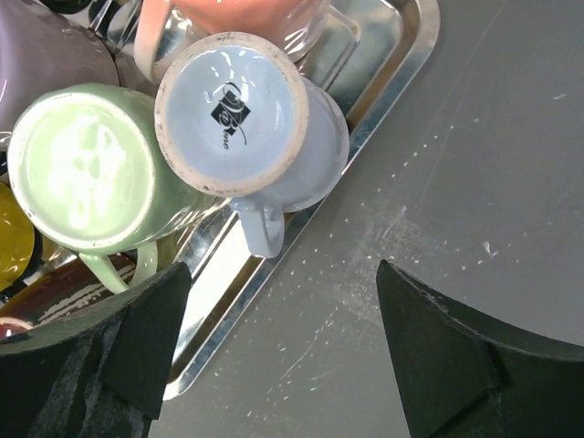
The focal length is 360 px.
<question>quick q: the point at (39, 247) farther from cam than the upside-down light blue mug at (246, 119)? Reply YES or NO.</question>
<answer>YES</answer>
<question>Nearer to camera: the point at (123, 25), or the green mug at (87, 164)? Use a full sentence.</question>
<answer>Of the green mug at (87, 164) and the point at (123, 25), the one nearer the lens is the green mug at (87, 164).</answer>
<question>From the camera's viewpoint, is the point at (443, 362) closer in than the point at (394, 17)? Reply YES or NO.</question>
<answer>YES</answer>
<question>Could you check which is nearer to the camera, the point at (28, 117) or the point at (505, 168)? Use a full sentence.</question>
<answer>Between the point at (505, 168) and the point at (28, 117), the nearer to the camera turns out to be the point at (28, 117).</answer>
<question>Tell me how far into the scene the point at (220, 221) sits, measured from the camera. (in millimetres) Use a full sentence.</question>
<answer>The distance from the camera to the point at (220, 221) comes out to 254 mm.</answer>
